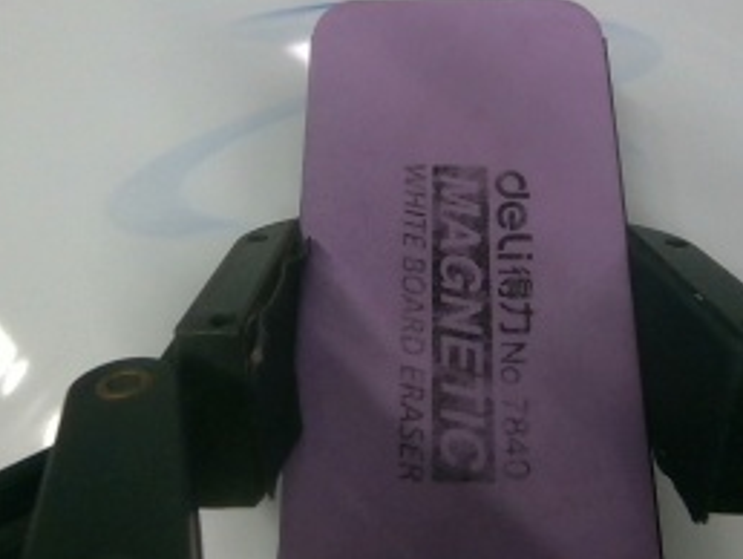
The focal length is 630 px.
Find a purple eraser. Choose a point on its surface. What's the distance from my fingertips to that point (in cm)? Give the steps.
Where the fingertips would meet: pixel (445, 275), depth ≈ 11.2 cm
Purple eraser: pixel (467, 476), depth ≈ 7.8 cm
Ahead = object depth − fingertip depth = 7.8 − 11.2 = -3.4 cm
Right of the fingertips ≈ 0.0 cm
Down from the fingertips ≈ 2.3 cm
Straight-line distance = √(ahead² + right² + down²) = √((-3.4)² + 0.0² + 2.3²) = 4.1 cm
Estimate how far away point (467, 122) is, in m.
0.092
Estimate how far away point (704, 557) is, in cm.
10.8
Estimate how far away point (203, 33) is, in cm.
14.4
